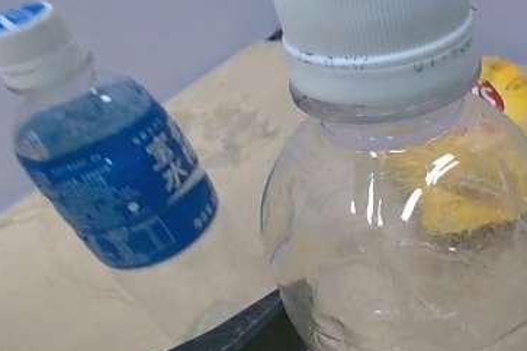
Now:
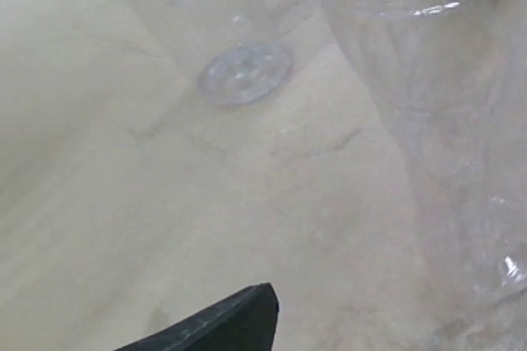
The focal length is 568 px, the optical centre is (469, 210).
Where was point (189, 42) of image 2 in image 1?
[183, 319]
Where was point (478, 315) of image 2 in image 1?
out of view
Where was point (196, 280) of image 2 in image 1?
out of view
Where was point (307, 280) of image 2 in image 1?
out of view
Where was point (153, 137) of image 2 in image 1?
out of view
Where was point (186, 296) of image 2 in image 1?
out of view
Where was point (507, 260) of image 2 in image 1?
out of view
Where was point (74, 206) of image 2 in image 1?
out of view
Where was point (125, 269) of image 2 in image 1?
out of view
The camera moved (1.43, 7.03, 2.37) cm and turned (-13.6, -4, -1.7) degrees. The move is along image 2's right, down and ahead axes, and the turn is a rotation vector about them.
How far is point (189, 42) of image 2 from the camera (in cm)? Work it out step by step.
Match in image 1: (183, 319)
Lens distortion: small
Without the rotation = (183, 319) rotated by (13.6, 4, 1.7) degrees = (234, 174)
Shift in y = 174 - 42 = 132 px
Pixels from centre = 174 - 210 = -36 px
Depth = (focal length * move down - pixels from centre * move ahead) / shift = (568 * 7.03 - (-36) * 2.37) / 132 = (3993.04 - (-85.32)) / 132 = 4078.36 / 132 = 30.9 cm
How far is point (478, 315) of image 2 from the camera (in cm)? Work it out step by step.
Match in image 1: out of view, so can't triangulate
Depth ~ 23.5 cm
